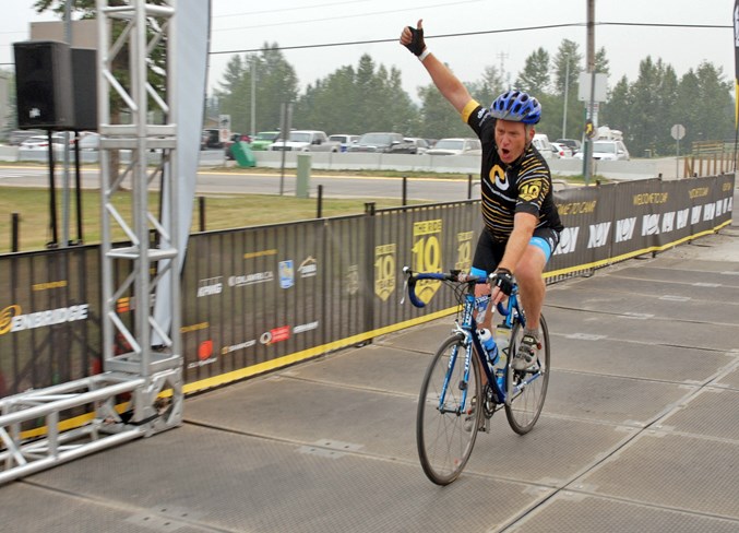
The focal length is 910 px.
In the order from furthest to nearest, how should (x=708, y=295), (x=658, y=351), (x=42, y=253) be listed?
(x=708, y=295) > (x=658, y=351) > (x=42, y=253)

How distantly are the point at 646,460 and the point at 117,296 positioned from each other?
11.9 ft

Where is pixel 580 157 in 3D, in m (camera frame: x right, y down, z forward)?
(10.87, -5.60, 47.09)

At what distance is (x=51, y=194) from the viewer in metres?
7.25

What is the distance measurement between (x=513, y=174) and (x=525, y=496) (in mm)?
1955

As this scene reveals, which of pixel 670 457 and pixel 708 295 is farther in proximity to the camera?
pixel 708 295

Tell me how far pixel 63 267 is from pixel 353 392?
256cm

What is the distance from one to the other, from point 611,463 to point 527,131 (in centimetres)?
214

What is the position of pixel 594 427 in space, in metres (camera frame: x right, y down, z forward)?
(1.61, 1.15, 6.52)

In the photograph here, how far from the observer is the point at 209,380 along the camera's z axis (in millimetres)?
7238

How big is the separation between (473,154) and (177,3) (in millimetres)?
40693

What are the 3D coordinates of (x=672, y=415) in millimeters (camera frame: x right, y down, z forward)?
(2270, 1115, 6828)

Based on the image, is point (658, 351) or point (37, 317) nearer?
point (37, 317)

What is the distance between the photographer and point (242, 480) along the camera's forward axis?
5.38 meters

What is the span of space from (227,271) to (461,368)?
2699mm

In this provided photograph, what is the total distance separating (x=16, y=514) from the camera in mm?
4836

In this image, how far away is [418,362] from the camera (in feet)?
27.9

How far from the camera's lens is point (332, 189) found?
3003cm

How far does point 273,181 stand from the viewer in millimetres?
32875

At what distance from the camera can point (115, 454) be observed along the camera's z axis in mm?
5812

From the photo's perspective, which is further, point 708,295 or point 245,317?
point 708,295

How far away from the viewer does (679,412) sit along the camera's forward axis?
6.91 m

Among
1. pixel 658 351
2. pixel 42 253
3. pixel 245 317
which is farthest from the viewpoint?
pixel 658 351
